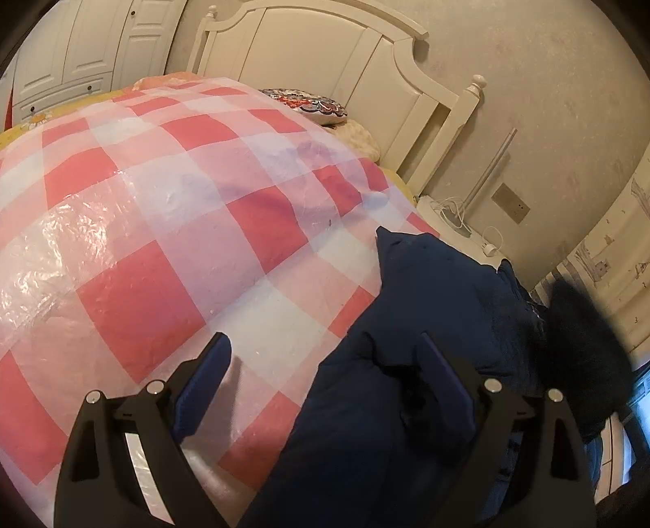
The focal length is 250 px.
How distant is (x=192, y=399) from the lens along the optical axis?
0.236 ft

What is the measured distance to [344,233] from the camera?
0.243m

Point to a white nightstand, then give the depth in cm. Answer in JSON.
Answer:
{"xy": [432, 215], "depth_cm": 83.9}

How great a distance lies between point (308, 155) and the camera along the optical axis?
0.819ft

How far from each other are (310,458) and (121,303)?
11.9 cm

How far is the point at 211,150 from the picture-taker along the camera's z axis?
0.169 meters

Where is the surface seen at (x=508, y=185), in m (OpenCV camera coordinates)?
(0.753, -0.326, 0.793)

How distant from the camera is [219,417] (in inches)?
4.00

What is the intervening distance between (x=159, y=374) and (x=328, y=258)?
0.154 metres

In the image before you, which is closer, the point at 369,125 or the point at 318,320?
the point at 318,320

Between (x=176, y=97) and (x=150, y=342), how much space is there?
28.1 centimetres

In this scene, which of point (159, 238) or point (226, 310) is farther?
point (226, 310)

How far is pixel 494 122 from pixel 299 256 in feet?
3.304

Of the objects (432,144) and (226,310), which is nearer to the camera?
(226,310)

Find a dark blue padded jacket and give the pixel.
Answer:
(439,292)

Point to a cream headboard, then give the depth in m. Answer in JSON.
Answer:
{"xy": [358, 72], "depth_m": 0.802}

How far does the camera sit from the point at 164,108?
18.6cm

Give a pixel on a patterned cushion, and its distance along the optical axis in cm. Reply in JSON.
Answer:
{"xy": [313, 106], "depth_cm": 67.3}

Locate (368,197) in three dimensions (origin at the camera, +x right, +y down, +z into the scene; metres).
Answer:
(0.054, -0.082, 0.302)

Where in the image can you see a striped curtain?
(610, 260)

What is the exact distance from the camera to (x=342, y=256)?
0.221m

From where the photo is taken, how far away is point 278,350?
141mm
